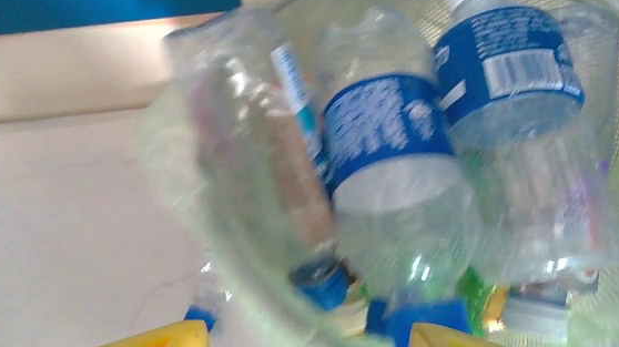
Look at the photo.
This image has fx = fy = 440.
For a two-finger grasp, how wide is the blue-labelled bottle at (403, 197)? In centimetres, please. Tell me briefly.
roughly 5.1 cm
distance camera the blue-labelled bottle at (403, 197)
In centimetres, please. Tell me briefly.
Maybe 17.2 cm.
